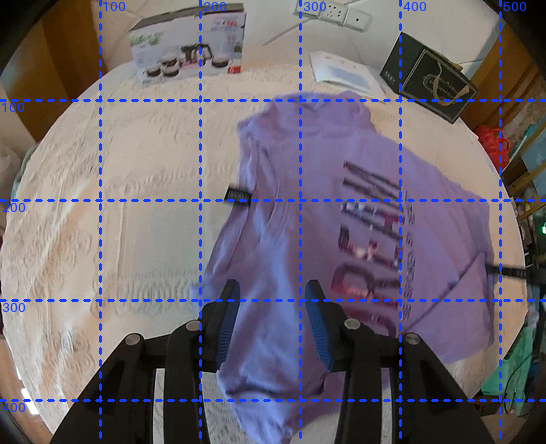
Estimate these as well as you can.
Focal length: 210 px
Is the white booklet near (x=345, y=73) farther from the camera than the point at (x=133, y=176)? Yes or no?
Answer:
yes
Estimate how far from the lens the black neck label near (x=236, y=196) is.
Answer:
about 202 mm
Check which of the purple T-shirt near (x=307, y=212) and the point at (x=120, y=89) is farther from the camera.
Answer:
the point at (x=120, y=89)
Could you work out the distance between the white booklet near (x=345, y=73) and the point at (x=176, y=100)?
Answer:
about 341 mm
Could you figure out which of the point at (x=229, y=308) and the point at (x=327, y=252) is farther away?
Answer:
the point at (x=327, y=252)
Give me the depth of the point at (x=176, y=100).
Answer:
about 263 mm
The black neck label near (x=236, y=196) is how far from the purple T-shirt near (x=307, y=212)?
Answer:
about 71 mm
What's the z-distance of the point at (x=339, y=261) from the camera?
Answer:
about 196 mm
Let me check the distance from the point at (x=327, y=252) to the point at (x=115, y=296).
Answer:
about 215 mm
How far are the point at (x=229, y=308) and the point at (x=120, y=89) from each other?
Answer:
about 477 mm
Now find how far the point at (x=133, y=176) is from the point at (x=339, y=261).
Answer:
about 249 mm
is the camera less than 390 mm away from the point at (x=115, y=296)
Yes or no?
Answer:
yes
